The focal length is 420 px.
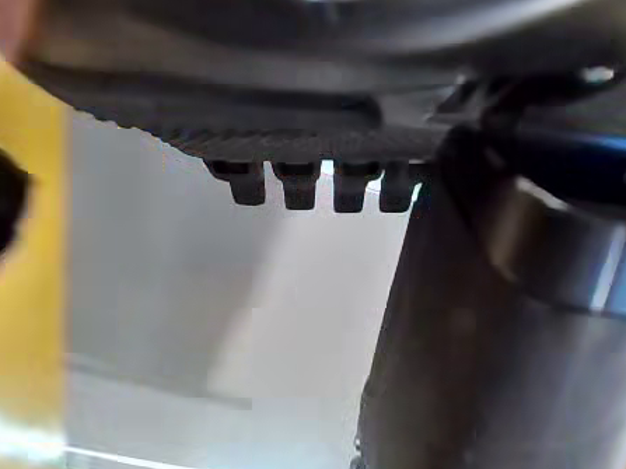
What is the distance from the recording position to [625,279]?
4.2 centimetres

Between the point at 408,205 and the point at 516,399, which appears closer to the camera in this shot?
the point at 516,399

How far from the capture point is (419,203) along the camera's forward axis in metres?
0.062

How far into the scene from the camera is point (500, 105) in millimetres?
53

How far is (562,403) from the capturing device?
46mm

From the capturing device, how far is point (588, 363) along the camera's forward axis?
44 millimetres

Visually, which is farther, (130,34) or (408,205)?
(408,205)

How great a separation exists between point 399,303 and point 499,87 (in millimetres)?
32

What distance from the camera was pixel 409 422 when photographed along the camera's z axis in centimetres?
5.9

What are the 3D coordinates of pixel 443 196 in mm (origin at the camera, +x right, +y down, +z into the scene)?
(17, -5, 55)

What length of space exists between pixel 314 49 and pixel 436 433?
0.050 meters

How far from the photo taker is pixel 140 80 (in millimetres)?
53

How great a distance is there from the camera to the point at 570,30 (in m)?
0.044

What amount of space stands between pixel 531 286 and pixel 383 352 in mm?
31

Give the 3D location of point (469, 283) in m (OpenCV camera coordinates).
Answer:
(0.019, 0.006, 0.049)

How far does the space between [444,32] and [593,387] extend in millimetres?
41

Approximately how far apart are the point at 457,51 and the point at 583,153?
22 millimetres

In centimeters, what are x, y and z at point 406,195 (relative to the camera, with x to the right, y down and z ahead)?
(2.5, -1.0, 11.3)

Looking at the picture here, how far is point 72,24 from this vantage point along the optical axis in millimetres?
48
